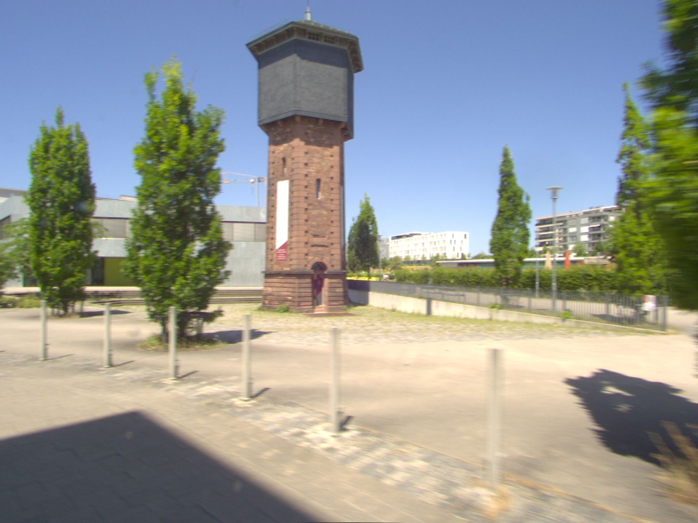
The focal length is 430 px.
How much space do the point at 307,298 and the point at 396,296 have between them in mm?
6077

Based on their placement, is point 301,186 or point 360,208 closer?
point 301,186

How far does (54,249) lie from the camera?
1398 cm

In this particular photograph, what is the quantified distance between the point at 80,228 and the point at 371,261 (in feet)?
87.2

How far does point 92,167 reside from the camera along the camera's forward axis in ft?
51.2

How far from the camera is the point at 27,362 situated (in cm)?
697

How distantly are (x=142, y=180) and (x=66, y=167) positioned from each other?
29.0ft

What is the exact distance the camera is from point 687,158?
2647mm

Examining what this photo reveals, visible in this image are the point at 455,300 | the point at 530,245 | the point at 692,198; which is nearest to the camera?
the point at 692,198

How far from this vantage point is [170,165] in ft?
26.2

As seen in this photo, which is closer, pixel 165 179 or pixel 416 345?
pixel 165 179

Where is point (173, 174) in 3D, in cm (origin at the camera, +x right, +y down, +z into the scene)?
(-331, -157, 813)

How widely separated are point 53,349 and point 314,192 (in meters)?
21.2

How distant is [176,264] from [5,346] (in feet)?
12.6

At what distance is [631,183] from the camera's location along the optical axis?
13.2m

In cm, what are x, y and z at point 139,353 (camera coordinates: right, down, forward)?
(-382, 161, 777)

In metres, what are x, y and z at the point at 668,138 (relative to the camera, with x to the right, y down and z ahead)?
(2.22, -0.82, 2.98)

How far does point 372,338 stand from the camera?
33.2 ft

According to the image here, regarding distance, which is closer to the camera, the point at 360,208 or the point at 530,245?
the point at 530,245

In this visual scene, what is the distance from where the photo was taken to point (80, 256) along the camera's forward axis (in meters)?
14.9

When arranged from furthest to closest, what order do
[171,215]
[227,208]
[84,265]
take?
[227,208]
[84,265]
[171,215]

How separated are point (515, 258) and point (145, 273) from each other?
610 inches

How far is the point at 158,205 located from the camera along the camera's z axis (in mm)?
8440
